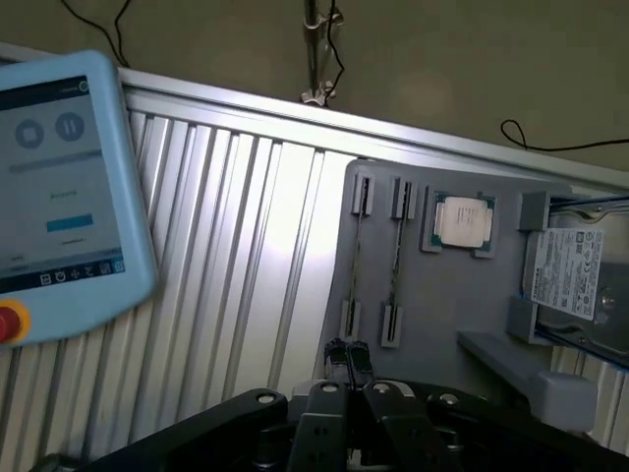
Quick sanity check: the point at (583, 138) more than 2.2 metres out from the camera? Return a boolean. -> false
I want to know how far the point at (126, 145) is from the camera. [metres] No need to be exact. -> 0.31 metres
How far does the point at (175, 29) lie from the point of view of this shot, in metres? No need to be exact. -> 1.18 metres
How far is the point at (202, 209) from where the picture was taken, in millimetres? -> 348 millimetres
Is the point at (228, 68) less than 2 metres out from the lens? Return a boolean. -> true
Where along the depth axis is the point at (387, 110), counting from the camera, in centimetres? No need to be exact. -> 118 centimetres
